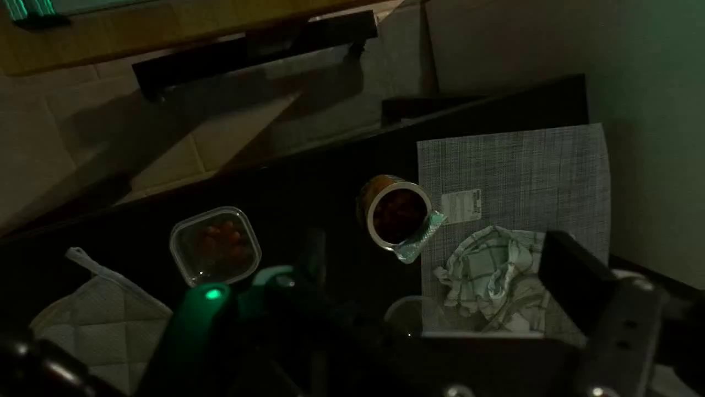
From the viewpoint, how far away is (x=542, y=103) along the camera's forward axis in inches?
22.07

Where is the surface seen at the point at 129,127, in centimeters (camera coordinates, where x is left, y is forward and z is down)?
(64.9, 115.9, -20.8)

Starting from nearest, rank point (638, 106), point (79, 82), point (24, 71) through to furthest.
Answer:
point (24, 71) → point (638, 106) → point (79, 82)

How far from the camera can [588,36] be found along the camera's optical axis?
60.4 centimetres

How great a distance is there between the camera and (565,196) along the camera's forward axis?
23.10 inches

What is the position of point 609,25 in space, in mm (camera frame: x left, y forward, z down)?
(-352, 561, -242)

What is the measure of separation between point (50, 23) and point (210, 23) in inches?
6.36

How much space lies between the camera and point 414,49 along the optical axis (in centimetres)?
125.5

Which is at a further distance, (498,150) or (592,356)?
(498,150)

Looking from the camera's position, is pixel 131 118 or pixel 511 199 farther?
pixel 131 118

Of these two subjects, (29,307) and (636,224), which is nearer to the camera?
(29,307)

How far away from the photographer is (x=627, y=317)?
9.4 cm

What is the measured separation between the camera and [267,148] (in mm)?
1235

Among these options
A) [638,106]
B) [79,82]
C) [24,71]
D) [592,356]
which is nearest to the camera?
[592,356]

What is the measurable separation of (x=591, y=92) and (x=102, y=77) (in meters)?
1.189

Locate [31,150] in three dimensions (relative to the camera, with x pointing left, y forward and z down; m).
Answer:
(0.914, 1.140, -0.139)

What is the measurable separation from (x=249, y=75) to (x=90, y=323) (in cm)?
87.2

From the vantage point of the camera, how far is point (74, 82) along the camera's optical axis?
3.655ft

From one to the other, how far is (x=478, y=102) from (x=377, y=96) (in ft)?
2.470

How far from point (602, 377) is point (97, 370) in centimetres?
57.1

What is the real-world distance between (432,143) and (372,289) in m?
0.216

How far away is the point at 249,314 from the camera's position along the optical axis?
0.110m

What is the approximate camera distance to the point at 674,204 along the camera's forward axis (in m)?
0.545
